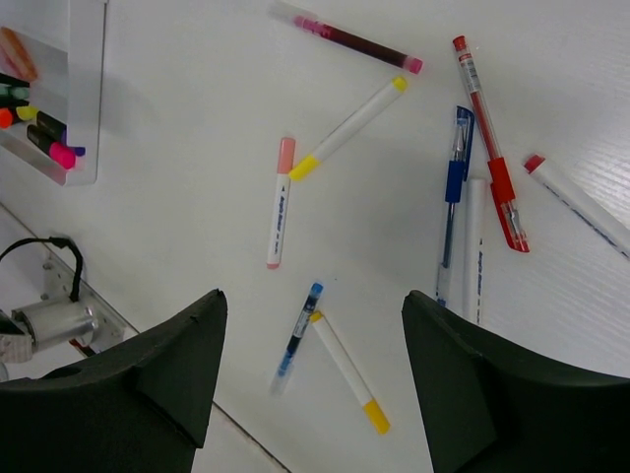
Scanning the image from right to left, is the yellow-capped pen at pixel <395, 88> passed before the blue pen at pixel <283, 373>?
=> yes
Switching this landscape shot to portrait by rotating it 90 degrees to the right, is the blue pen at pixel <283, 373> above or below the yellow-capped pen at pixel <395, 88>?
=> above
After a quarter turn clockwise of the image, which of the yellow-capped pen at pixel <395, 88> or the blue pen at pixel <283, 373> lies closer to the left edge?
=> the blue pen
